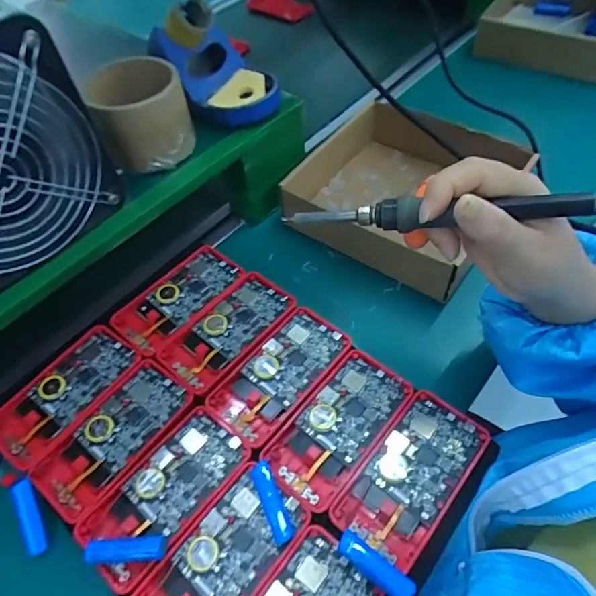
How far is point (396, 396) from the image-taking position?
36.4 cm

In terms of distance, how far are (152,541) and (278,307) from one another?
209mm

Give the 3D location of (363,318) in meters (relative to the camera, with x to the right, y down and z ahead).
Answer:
(0.064, 0.020, 0.442)

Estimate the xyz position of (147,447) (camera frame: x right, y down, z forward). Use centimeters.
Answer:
(-11.6, 11.6, 35.2)

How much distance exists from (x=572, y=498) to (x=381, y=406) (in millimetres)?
159

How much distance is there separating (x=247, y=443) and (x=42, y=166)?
246 millimetres

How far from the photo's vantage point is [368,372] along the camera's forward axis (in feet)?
1.240

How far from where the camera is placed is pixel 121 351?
405 millimetres

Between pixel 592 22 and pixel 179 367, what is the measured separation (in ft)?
2.514

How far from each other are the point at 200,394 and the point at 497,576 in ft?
0.791

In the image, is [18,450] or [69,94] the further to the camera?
[18,450]

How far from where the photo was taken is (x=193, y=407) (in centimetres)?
37.1

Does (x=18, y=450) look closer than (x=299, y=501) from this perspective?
No

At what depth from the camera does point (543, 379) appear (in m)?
0.327

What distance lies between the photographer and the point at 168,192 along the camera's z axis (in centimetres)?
41.8

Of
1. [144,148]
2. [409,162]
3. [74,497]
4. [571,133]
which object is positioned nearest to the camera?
[74,497]

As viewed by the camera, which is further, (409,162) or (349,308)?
(409,162)

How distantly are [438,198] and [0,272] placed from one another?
0.993ft

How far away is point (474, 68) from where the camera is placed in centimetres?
70.5

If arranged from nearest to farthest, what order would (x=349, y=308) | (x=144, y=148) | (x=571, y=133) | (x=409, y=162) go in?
(x=144, y=148) < (x=349, y=308) < (x=409, y=162) < (x=571, y=133)

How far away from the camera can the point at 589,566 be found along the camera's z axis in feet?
0.689

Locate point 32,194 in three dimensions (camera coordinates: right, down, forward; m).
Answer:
(-0.185, -0.072, 0.316)

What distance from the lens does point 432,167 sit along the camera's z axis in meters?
0.550
